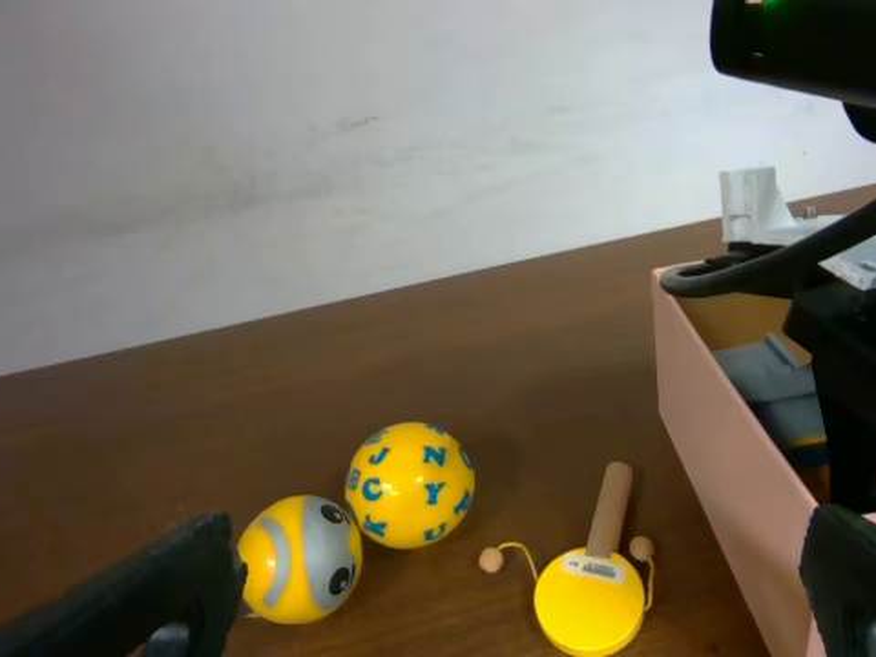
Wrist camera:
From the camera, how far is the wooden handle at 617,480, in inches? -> The wooden handle at 617,480 sits about 12.4 in away.
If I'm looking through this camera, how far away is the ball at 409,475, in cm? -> Estimated at 28.1 cm.
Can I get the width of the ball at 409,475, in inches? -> Somewhere near 2.4 in.
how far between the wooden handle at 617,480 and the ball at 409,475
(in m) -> I get 0.109 m.
